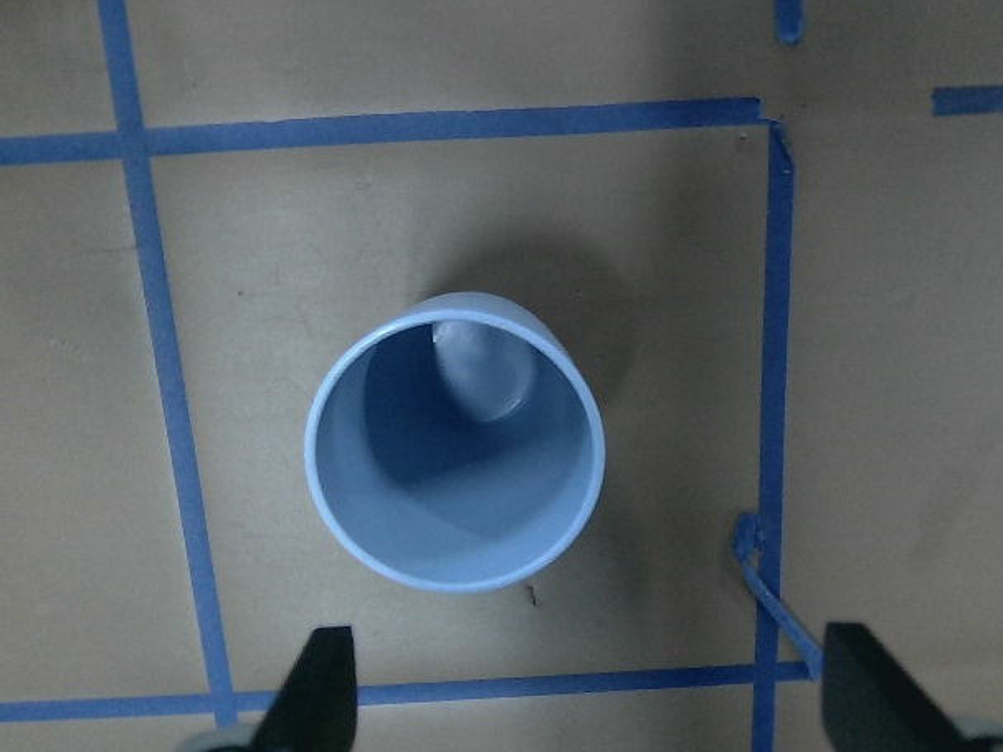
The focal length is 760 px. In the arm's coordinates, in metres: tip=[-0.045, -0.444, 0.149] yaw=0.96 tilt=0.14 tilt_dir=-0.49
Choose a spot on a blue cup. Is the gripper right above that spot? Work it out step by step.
Blue cup: at (453, 463)
Where the gripper would land: (575, 525)
Gap right in the image ≈ -0.039 m
Gap up in the image ≈ -0.010 m, ignoring height (the point only appears above the landing spot because of the viewpoint)
Image right, in the arm's axes = (cos(yaw), sin(yaw)) = (cos(0.96), sin(0.96)) = (0.574, 0.819)
Image up, in the arm's axes = (-sin(yaw), cos(yaw)) = (-0.819, 0.574)
Move = gap right × image right + gap up × image up = -0.039 × (0.574, 0.819) + (-0.010) × (-0.819, 0.574) = (-0.014, -0.038) m
New position = tip + move = (-0.045, -0.444) + (-0.014, -0.038) = (-0.059, -0.482) m
Length of the move = √((-0.014)² + (-0.038)²) = 0.040 m
Lined up (within 0.02 m)? 0.040 ≥ 0.02, so no
